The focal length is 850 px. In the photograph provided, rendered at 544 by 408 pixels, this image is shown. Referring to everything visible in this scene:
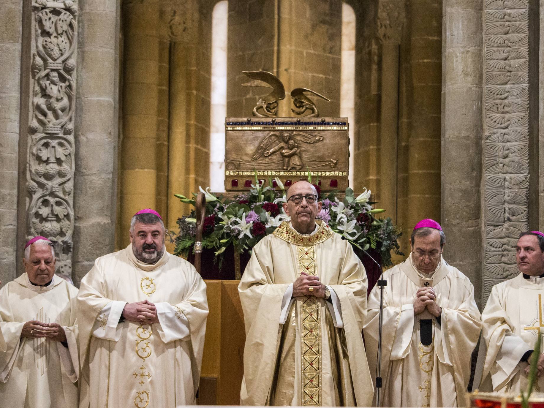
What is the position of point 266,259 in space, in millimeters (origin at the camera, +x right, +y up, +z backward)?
(-38, -405, -6199)

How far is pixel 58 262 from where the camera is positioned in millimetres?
8114

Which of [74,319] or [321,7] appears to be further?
[321,7]

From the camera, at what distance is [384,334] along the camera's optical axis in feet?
20.0

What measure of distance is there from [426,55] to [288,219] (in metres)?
5.99

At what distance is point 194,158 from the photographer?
12.7 meters

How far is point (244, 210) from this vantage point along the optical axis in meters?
7.37

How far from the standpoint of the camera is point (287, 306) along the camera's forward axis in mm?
5973

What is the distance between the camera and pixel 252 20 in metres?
13.0

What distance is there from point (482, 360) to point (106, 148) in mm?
4276

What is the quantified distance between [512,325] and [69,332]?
3221 millimetres

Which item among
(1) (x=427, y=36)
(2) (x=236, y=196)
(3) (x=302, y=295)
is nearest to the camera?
(3) (x=302, y=295)

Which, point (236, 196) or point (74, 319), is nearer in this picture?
point (74, 319)

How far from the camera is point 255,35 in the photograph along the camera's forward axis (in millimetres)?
12953

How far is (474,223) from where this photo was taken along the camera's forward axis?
8.30m

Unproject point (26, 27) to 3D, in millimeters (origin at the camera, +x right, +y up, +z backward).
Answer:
(-2434, 1750, -8457)

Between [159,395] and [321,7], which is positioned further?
[321,7]

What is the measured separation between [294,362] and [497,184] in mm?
3208

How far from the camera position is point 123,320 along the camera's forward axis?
6049mm

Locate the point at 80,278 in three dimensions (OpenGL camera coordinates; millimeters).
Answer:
(-1865, -723, -8278)

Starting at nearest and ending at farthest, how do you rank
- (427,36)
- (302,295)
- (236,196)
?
(302,295) < (236,196) < (427,36)

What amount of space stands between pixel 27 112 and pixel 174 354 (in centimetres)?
344

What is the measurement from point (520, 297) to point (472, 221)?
206 centimetres
